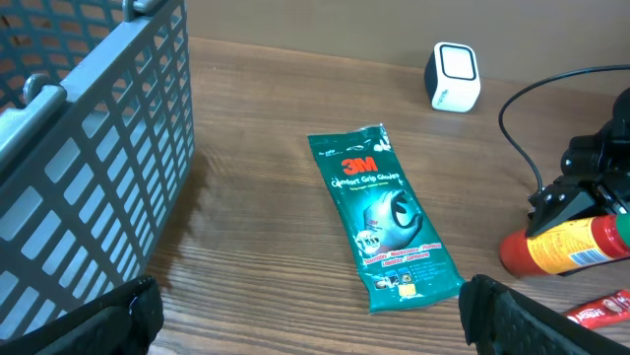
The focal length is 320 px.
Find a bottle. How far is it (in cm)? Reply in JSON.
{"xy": [587, 242], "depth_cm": 34.2}
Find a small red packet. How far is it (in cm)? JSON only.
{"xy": [604, 311], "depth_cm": 40.8}
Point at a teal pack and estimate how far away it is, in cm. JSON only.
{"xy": [406, 266], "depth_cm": 39.6}
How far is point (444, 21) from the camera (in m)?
0.658
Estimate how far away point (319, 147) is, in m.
0.516
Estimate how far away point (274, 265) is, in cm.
39.8
